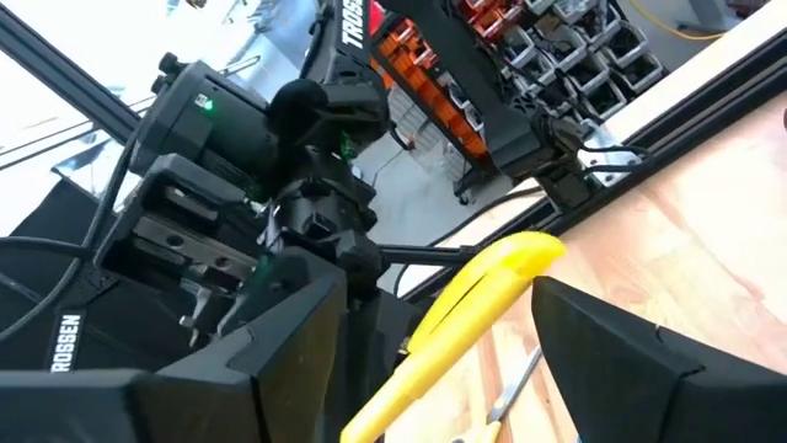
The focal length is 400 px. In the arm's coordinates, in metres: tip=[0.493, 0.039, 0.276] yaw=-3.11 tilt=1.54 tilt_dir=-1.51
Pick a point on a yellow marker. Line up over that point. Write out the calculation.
Yellow marker: pixel (472, 313)
Spot straight below the gripper: (451, 307)
Gap right in the picture: about 0.005 m
Gap up in the picture: about -0.005 m
Picture right, in the arm's axes = (cos(yaw), sin(yaw)) = (cos(-3.11), sin(-3.11)) = (-1.000, -0.032)
Picture up, in the arm's axes = (-sin(yaw), cos(yaw)) = (0.032, -1.000)
Move = gap right * picture right + gap up * picture up = 0.005 * (-1.000, -0.032) + (-0.005) * (0.032, -1.000) = (-0.005, 0.005) m
New position = tip + move = (0.493, 0.039) + (-0.005, 0.005) = (0.488, 0.044) m
Distance to move = sqrt((-0.005)^2 + 0.005^2) = 0.007 m
Lined up already (within 0.02 m)? 0.007 < 0.02, so yes
